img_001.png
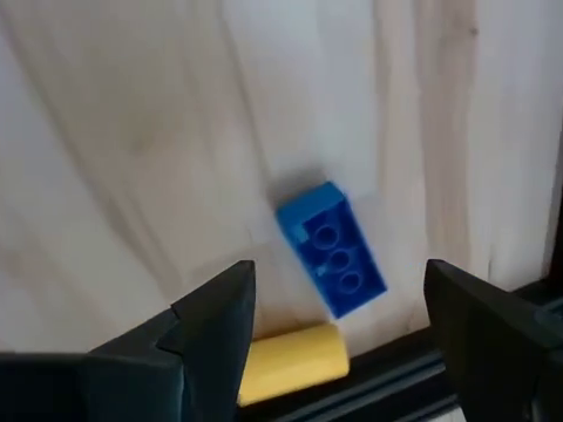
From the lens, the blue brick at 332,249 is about 18.0 cm away.
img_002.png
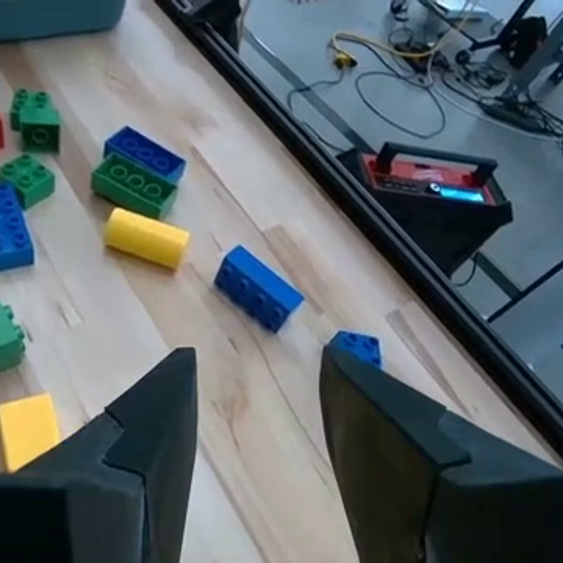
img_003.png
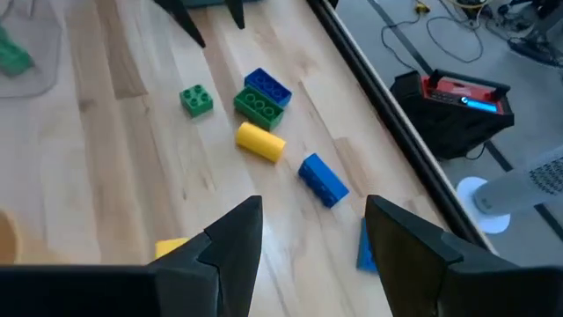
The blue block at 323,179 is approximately 3.6 cm in width.
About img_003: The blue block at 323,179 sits 34.2 cm from the camera.
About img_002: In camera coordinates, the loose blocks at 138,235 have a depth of 37.9 cm.
